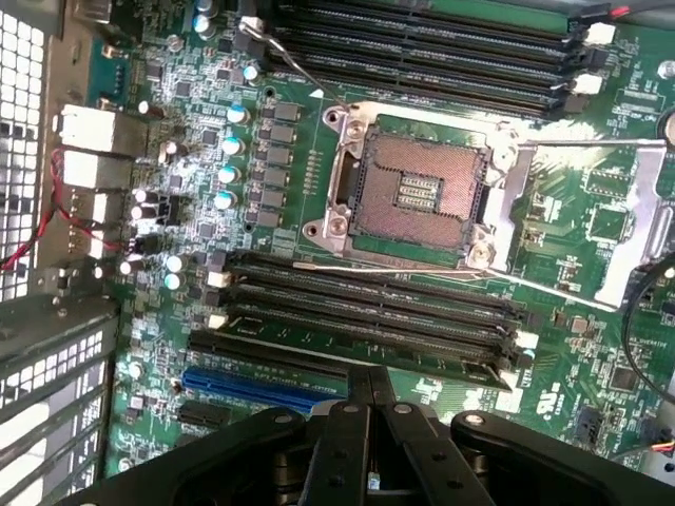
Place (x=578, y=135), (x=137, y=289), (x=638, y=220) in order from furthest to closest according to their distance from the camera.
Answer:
(x=137, y=289) → (x=578, y=135) → (x=638, y=220)

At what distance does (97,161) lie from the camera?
0.601 ft

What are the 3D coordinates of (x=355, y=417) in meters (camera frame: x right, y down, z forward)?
(0.005, 0.040, 0.104)

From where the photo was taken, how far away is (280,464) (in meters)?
0.097

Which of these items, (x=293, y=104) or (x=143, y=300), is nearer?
(x=293, y=104)

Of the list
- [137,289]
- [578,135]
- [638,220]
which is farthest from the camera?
[137,289]

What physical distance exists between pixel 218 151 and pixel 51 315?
11.1 cm

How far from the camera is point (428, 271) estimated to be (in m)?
0.198

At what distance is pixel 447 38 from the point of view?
7.42 inches

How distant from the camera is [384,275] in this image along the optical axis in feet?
0.678

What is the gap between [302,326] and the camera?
0.689ft

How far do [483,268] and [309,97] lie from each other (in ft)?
0.384

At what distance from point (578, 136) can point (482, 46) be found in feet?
0.200

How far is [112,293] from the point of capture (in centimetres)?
22.1

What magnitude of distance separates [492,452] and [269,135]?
164mm

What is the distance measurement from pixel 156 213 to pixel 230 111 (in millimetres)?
65

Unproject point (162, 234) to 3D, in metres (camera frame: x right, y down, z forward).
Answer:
(-0.090, -0.012, 0.214)

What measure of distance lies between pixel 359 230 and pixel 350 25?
95mm

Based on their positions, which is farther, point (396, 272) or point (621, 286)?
point (396, 272)

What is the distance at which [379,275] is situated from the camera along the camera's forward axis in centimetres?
20.7

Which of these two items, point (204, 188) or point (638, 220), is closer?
point (638, 220)

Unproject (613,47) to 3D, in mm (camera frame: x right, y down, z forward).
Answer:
(125, -95, 186)

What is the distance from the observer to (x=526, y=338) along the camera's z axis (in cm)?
19.1
